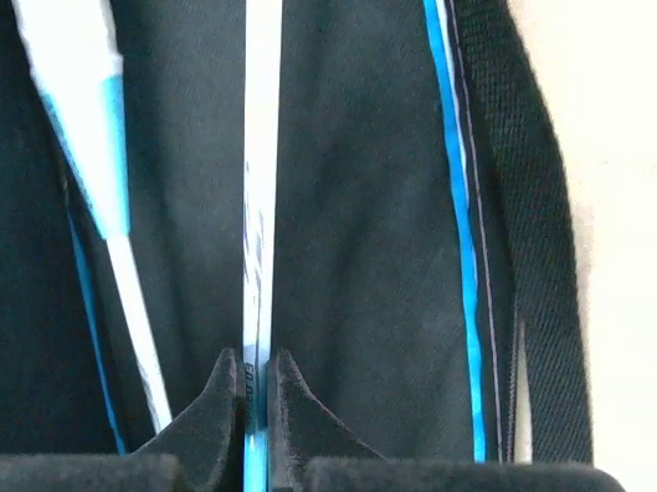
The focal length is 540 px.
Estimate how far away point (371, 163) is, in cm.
16.3
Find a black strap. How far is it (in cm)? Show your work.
Position in the image: (508, 108)
Opposite edges: (507, 234), (570, 223)
Apparent size = sqrt((570 - 507)**2 + (234 - 223)**2) = 64 px
Actual size ~ 1.8 cm
Distance = focal length * actual size / apparent size = 540 * 1.8 / 64 = 15.2 cm
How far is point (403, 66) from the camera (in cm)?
15.3
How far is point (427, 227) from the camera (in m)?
0.165
